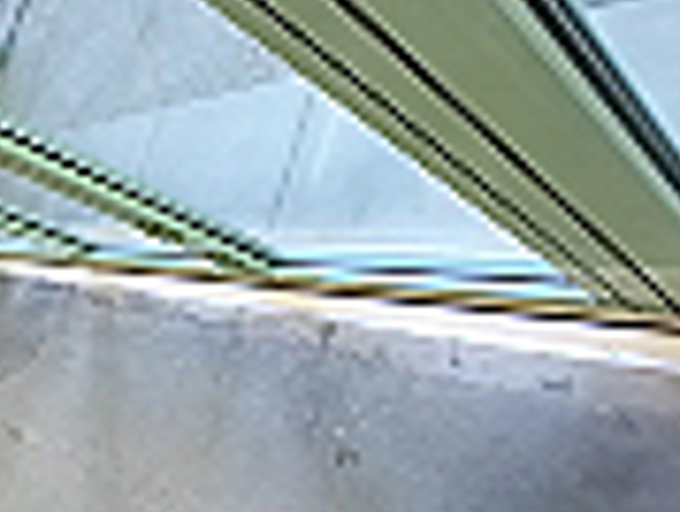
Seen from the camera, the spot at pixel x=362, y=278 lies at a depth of 145.2 centimetres.
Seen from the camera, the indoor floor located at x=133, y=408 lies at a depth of 196.0 centimetres.
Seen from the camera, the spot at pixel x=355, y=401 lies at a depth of 144.7 centimetres.
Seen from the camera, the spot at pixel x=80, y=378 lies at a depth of 220.5 centimetres.
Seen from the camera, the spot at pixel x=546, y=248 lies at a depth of 91.2 centimetres.
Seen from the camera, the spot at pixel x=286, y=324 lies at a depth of 166.7 centimetres.
